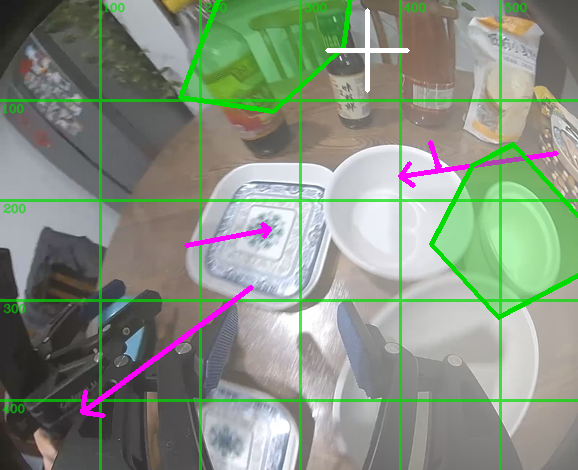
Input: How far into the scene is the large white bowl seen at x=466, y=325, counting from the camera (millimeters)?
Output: The large white bowl seen at x=466, y=325 sits about 112 millimeters away.
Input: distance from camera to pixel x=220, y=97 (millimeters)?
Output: About 188 millimeters from the camera.
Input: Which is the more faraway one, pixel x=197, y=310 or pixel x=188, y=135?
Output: Pixel x=188, y=135 is more distant.
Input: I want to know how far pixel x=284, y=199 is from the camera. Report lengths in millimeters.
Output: Roughly 232 millimeters.
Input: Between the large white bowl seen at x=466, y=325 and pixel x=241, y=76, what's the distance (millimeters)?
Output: 288 millimeters
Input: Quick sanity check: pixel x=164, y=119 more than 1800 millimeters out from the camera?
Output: No.
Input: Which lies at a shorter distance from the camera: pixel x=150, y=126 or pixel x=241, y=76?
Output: Pixel x=241, y=76 is nearer.
